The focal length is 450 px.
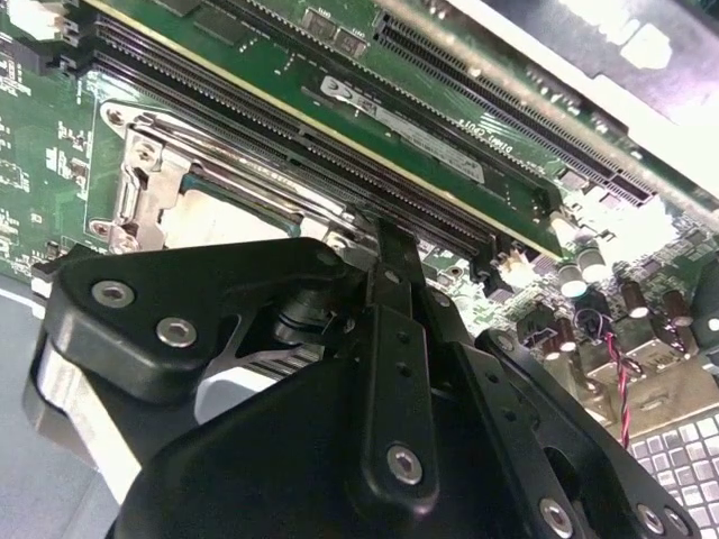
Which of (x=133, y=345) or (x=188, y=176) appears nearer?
(x=133, y=345)

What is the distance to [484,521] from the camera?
0.223ft

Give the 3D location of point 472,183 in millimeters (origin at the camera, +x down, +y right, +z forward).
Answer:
(-21, 29, 114)

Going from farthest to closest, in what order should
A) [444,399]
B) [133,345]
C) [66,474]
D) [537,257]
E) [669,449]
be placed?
[66,474]
[669,449]
[537,257]
[444,399]
[133,345]

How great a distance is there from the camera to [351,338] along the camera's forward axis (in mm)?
102

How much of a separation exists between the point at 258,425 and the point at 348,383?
0.021 meters

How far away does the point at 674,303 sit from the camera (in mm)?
158

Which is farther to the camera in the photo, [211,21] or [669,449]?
[669,449]

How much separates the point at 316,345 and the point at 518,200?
0.221 feet

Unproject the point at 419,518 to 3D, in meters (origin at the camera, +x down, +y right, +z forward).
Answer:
(0.034, 0.008, 0.060)

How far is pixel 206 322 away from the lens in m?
0.076

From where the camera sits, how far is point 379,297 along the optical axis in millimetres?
109

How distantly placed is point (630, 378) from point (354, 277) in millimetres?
129

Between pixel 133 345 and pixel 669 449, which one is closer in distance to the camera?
pixel 133 345

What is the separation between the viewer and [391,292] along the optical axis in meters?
0.113

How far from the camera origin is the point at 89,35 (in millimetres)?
115

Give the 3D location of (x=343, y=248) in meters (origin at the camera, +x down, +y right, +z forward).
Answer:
(-0.006, -0.005, 0.158)

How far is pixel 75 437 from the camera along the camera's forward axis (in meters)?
0.078

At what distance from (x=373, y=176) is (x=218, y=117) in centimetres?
5.0

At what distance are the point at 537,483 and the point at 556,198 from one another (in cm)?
8.8

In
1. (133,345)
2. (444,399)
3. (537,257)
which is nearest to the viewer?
(133,345)

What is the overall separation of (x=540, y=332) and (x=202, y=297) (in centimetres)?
13.4

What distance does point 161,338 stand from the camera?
0.226ft
